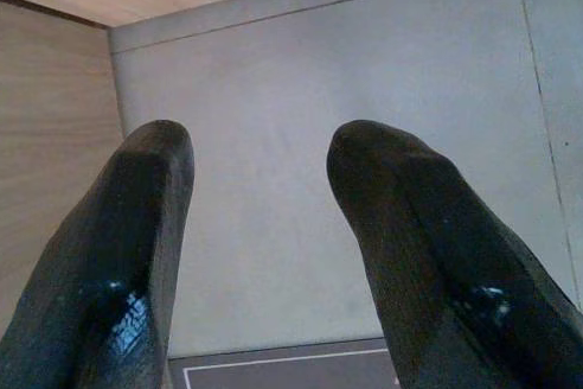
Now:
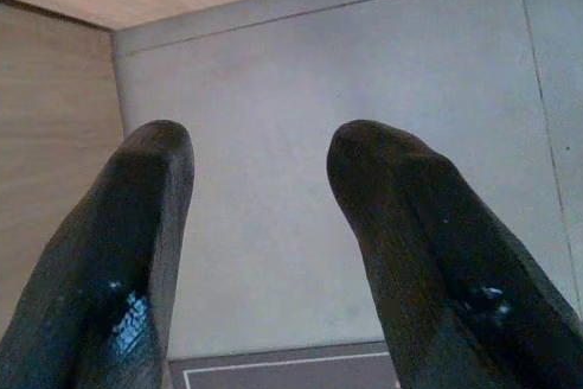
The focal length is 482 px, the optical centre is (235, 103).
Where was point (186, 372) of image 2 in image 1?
[186, 370]
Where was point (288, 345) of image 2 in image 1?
[287, 342]
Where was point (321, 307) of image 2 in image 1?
[320, 304]
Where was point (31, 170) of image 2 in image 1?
[29, 167]
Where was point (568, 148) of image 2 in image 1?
[566, 144]
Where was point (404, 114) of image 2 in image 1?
[403, 111]
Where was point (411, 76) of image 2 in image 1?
[410, 73]
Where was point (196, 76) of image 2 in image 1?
[194, 74]
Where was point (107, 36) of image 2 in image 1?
[104, 33]
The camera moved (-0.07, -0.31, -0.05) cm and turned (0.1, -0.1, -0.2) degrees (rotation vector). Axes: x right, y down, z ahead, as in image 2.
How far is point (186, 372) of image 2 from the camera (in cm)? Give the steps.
In image 1: (186, 370)
Lens distortion: small
Corrected for the turn = (186, 370) rotated by (-0.1, 0.1, 0.2) degrees = (186, 371)
Disparity in y = 371 − 372 = -1 px, too small to triangulate
Depth ≈ 76.7 cm
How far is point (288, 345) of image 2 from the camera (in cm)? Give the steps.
In image 1: (287, 342)
Lens distortion: small
Corrected for the turn = (287, 342) rotated by (-0.1, 0.1, 0.2) degrees = (287, 343)
Disparity in y = 343 − 345 = -2 px, too small to triangulate
Depth ≈ 72.2 cm
